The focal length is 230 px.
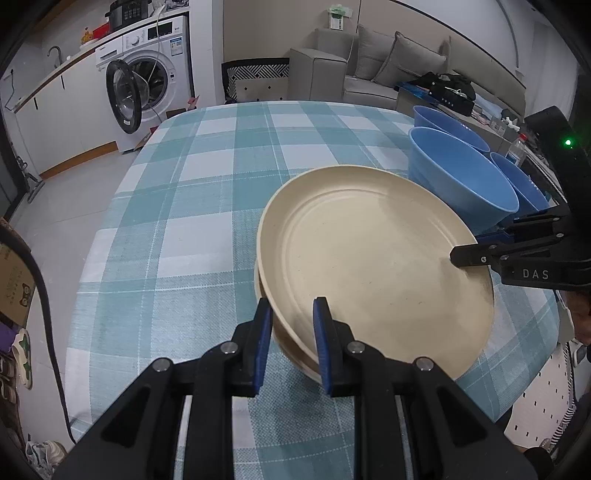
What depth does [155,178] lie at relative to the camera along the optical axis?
0.900 feet

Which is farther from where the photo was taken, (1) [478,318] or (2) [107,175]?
(2) [107,175]

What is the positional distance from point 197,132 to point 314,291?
38.2 centimetres

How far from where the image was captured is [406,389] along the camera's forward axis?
6.1 cm

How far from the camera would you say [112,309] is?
156 millimetres

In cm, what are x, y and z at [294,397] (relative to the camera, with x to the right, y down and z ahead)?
(0.1, 10.7, 13.4)

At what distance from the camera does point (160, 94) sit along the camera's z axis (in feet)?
3.100

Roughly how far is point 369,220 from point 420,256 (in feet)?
0.185

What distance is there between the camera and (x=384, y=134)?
40.6 centimetres

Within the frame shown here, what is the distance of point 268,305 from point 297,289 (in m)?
0.040

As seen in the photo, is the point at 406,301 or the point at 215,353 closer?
the point at 215,353

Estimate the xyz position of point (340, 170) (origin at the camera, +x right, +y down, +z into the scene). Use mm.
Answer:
(43, -70, 200)

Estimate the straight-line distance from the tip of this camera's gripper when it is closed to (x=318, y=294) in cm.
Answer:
2.4

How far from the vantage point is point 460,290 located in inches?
6.04

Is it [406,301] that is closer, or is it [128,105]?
[406,301]

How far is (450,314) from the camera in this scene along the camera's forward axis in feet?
0.470

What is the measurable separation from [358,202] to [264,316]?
144mm

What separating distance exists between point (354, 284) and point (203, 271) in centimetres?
13.0

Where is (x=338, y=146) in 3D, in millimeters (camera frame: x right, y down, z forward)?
(75, -167, 350)

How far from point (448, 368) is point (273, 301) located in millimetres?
125

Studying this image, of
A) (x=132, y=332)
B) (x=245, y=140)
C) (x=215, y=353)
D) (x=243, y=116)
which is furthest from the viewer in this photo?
(x=243, y=116)

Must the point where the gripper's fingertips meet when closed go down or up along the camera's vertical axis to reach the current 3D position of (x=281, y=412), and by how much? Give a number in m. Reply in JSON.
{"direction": "down", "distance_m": 0.081}

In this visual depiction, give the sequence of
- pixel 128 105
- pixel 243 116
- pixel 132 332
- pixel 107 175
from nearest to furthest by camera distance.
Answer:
pixel 132 332 < pixel 243 116 < pixel 128 105 < pixel 107 175

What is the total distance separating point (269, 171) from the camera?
29.0cm

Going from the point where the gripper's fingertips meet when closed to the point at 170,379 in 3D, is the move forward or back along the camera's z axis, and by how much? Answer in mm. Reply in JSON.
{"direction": "back", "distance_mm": 73}

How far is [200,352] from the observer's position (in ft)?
0.488

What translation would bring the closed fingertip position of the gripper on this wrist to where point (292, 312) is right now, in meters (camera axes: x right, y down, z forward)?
(-0.001, 0.006, 0.004)
